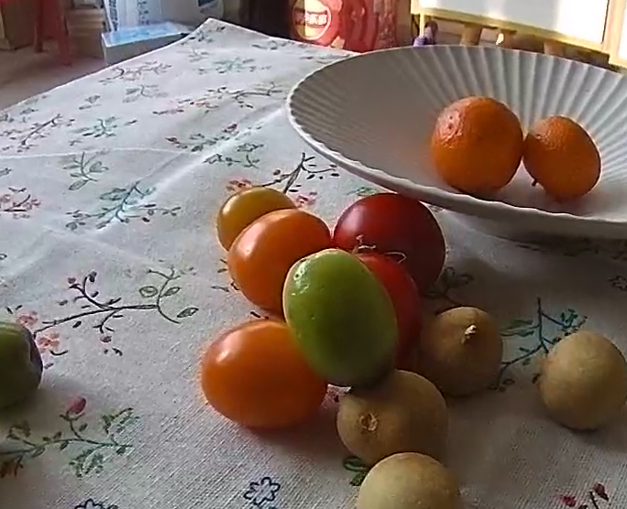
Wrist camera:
estimated depth of the white ribbed bowl seen at column 353, row 109 ... 31.4 cm
